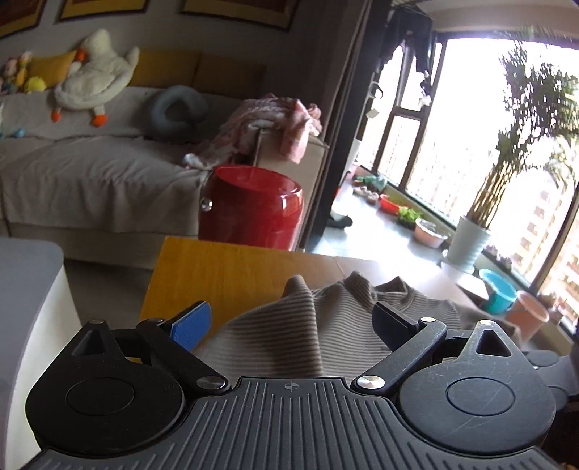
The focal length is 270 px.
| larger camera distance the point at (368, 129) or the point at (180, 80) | The point at (368, 129) |
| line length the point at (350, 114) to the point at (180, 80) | 1.0m |
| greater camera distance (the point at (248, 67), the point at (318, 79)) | The point at (248, 67) |
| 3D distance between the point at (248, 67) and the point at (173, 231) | 1.1m |
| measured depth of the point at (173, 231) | 0.9m |
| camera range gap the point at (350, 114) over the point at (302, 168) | 0.5m |
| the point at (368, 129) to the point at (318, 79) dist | 3.0m |
